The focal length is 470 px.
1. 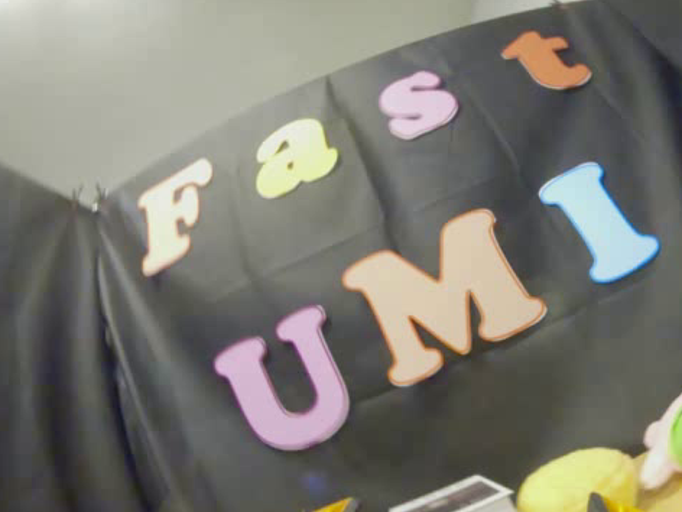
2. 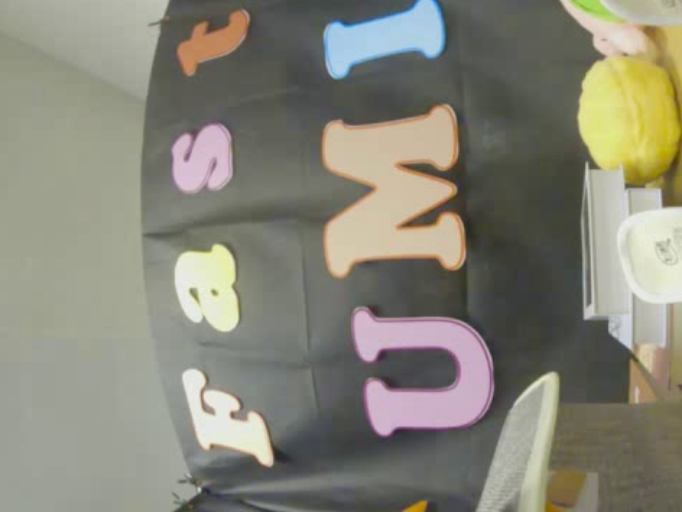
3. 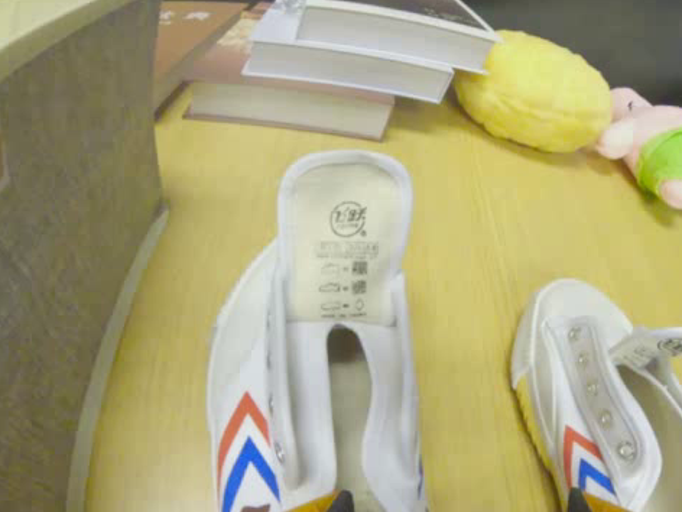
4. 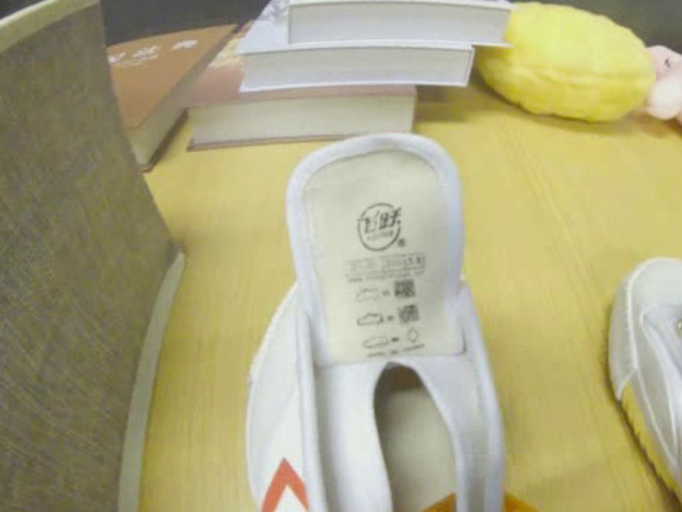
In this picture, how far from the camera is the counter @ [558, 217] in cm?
27.4
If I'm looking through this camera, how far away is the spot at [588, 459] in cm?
16.0
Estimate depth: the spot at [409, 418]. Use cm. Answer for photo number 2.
101.5
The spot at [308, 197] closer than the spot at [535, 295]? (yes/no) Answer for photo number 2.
No
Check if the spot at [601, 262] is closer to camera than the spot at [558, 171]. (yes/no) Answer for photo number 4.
Yes
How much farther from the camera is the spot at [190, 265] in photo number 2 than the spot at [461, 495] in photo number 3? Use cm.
117.7
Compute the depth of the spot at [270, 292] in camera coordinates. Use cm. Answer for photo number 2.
119.9
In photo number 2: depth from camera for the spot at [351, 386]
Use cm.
108.9
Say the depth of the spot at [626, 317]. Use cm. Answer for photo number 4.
17.3
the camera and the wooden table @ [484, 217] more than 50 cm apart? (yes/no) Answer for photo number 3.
No
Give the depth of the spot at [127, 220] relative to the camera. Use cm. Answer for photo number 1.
146.3
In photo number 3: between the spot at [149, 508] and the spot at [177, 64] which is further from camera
spot at [177, 64]
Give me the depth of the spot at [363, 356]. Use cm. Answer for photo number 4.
13.2
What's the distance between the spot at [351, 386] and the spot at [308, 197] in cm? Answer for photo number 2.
52.0
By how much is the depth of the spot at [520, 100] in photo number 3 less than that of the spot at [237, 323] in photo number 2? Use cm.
90.3
